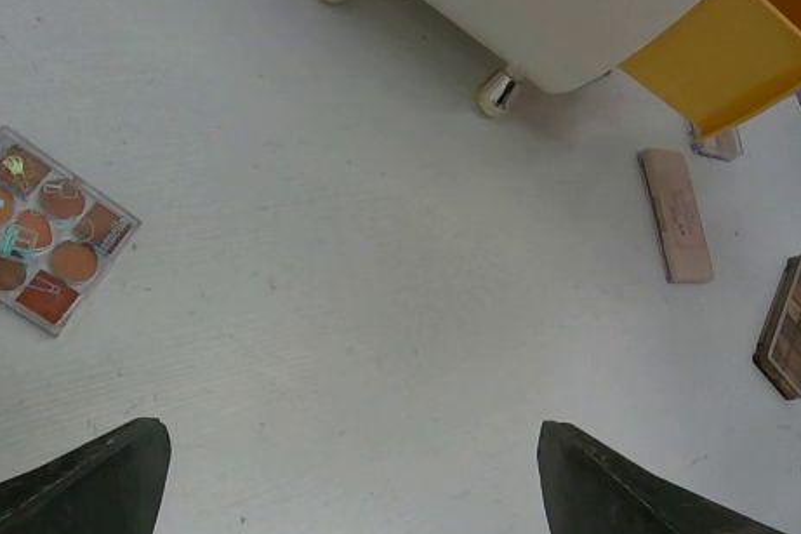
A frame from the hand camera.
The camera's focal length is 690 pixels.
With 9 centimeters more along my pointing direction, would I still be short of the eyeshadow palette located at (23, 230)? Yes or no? Yes
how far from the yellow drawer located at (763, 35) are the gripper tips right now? 31.2 centimeters
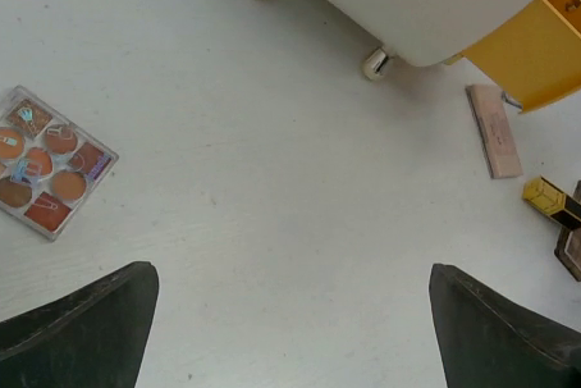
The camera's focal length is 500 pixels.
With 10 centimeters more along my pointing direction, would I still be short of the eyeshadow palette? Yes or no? Yes
